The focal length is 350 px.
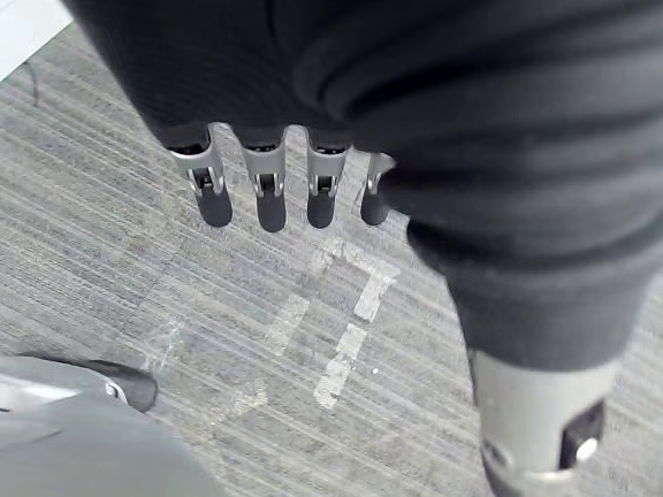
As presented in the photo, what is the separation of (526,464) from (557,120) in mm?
80

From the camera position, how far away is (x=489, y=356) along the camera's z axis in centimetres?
8.0

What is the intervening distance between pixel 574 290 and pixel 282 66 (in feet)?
0.228

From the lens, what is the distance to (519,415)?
0.080 meters

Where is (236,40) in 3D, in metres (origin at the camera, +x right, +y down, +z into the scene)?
(-0.018, -0.040, 0.068)

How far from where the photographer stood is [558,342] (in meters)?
0.068

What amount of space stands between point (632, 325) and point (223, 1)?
102 millimetres

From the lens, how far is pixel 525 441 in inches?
3.23

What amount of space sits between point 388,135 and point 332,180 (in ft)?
0.399

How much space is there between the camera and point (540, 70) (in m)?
0.050

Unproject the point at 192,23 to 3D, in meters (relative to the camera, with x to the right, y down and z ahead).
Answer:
(-0.027, -0.043, 0.068)

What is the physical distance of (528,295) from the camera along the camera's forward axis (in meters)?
0.065

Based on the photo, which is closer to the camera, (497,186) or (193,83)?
(497,186)

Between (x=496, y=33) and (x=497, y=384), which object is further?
(x=497, y=384)

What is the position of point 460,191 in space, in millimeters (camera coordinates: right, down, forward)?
(23, -10, 62)

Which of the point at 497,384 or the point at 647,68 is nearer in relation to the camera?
the point at 647,68

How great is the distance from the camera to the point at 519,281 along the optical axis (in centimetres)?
6.4

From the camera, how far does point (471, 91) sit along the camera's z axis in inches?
2.12

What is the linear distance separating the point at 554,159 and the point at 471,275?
0.085 feet

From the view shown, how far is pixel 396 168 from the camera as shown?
0.069 metres

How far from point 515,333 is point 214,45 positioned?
3.34 inches
